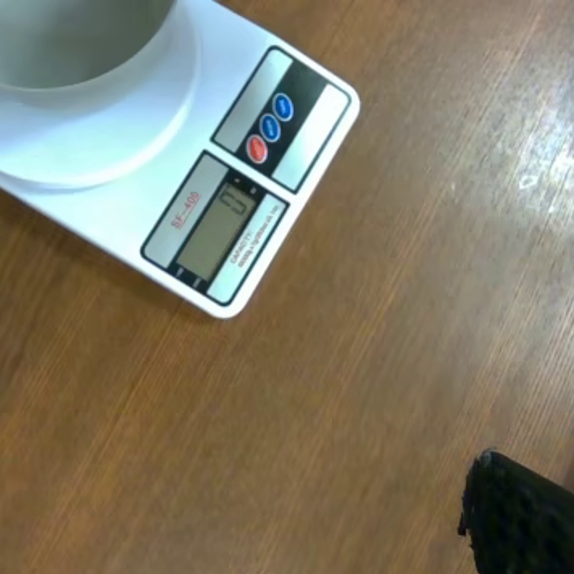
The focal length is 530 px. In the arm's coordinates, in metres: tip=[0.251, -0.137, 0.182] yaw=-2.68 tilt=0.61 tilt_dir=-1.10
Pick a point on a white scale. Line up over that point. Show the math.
White scale: pixel (170, 155)
Where the gripper would land: (229, 408)
Error right in the picture ≈ -0.033 m
Error up in the picture ≈ 0.135 m
Picture right, in the arm's axes = (cos(yaw), sin(yaw)) = (cos(-2.68), sin(-2.68)) = (-0.895, -0.445)
Picture up, in the arm's axes = (-sin(yaw), cos(yaw)) = (0.445, -0.895)
Move = error right × picture right + error up × picture up = -0.033 × (-0.895, -0.445) + 0.135 × (0.445, -0.895) = (0.090, -0.106) m
New position = tip + move = (0.251, -0.137) + (0.090, -0.106) = (0.341, -0.243) m
Distance to move = √(0.090² + (-0.106)²) = 0.139 m
Lined up before the move (within 0.02 m)? 0.139 ≥ 0.02, so no
